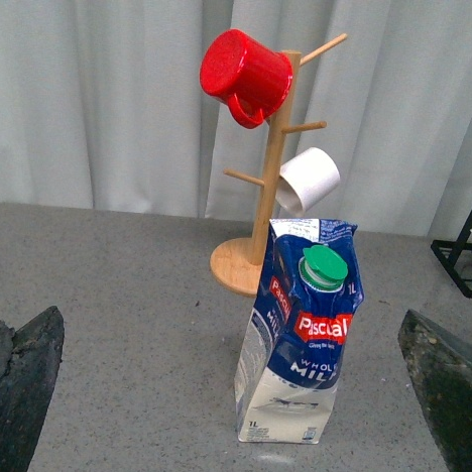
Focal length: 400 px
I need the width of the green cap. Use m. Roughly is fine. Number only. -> 0.03
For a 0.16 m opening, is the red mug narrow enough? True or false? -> True.
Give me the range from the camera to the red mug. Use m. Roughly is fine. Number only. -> 0.39
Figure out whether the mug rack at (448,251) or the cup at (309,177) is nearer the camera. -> cup
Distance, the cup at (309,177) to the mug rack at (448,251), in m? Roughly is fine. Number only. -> 0.32
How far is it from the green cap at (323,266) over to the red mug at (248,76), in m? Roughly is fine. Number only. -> 0.22
